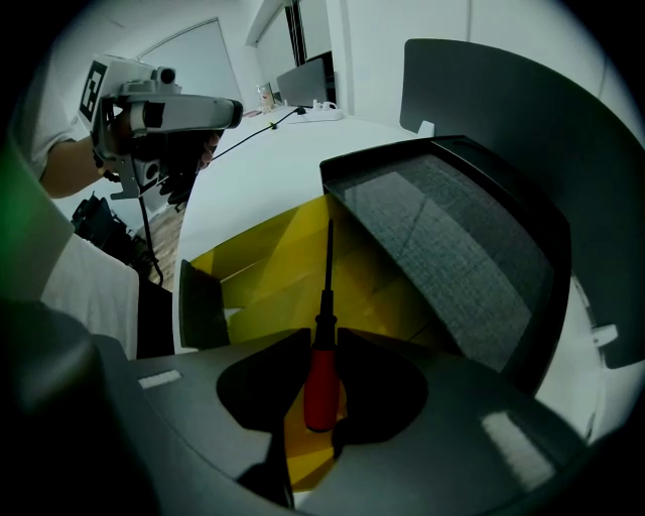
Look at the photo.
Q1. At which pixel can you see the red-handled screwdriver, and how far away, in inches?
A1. (319, 382), 4 inches

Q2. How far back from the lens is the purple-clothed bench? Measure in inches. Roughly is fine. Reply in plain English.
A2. I don't see any purple-clothed bench in this image.

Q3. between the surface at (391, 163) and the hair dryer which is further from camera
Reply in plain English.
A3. I'd need a view that shows the hair dryer, and this one doesn't.

